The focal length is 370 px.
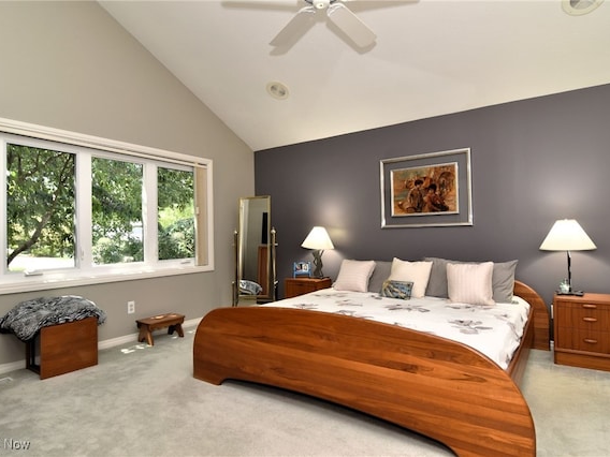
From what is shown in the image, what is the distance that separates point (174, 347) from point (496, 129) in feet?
12.6

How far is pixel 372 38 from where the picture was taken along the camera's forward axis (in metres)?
2.52

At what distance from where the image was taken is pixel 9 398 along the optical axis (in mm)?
2580

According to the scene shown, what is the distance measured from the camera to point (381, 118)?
4.21 metres

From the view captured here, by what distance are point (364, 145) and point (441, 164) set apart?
98 cm

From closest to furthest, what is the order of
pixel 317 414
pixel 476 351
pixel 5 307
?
pixel 476 351 < pixel 317 414 < pixel 5 307

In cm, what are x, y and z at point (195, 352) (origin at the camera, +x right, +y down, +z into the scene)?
(-84, 95, 289)

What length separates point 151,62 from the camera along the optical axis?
13.7 ft

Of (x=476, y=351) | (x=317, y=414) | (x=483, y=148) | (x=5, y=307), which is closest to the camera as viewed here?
(x=476, y=351)

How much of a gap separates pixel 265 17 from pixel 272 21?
7 centimetres

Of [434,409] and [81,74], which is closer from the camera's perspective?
[434,409]

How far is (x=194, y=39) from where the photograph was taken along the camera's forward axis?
380 centimetres

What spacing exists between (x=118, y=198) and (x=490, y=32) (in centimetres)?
385

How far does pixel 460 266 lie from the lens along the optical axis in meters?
3.26

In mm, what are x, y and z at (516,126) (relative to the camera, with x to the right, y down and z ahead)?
(2028, -984, 3533)

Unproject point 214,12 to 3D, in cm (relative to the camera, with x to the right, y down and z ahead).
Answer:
(-82, -197, 342)

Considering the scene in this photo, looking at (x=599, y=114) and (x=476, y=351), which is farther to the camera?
(x=599, y=114)

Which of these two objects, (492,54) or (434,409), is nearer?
(434,409)

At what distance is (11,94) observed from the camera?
10.3ft

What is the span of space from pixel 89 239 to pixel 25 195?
65cm

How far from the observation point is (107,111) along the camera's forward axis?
3.78 meters

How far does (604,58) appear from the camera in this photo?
9.64ft

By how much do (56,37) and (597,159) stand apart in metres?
4.91
